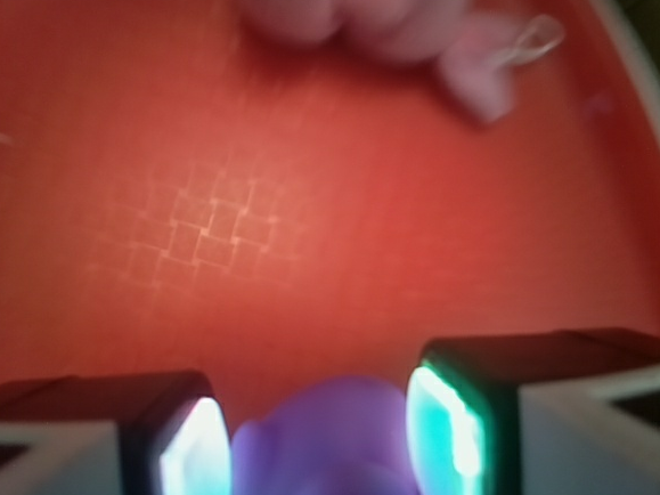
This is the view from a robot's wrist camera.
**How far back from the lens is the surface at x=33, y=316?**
Estimated at 0.098 meters.

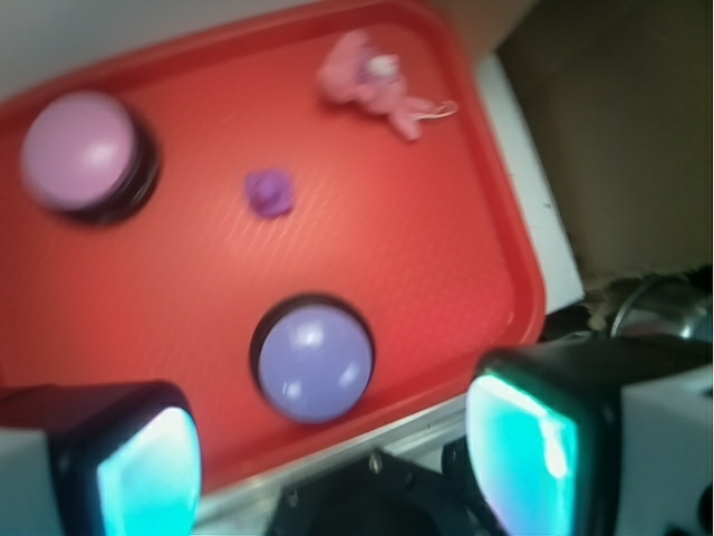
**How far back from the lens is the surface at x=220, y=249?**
Estimated at 0.262 meters.

